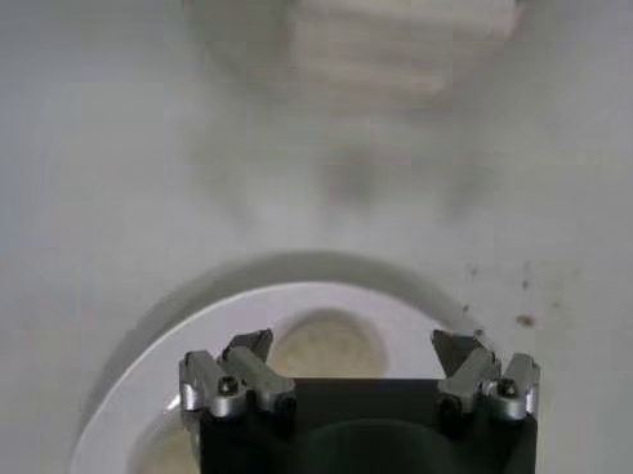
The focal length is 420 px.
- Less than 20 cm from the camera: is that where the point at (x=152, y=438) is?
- No.
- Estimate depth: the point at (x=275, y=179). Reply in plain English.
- Estimated at 32.8 cm.
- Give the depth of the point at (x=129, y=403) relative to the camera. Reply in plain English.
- The point at (x=129, y=403) sits about 28.1 cm away.
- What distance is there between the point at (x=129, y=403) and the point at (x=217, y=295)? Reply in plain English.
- 9.0 cm or so.
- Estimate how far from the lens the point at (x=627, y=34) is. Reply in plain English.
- The camera is 36.9 cm from the point at (x=627, y=34).
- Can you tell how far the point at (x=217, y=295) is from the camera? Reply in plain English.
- I'd say 31.3 cm.
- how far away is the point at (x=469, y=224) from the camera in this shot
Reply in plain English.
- Its depth is about 33.4 cm.
